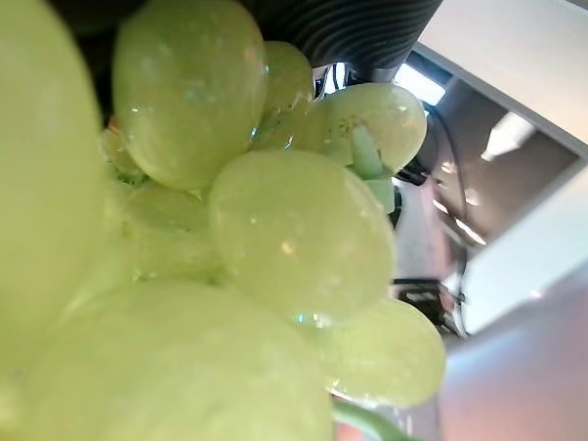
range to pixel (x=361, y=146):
0.103 m
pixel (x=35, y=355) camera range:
0.071 m
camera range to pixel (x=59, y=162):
0.065 m
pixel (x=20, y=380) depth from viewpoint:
0.069 m
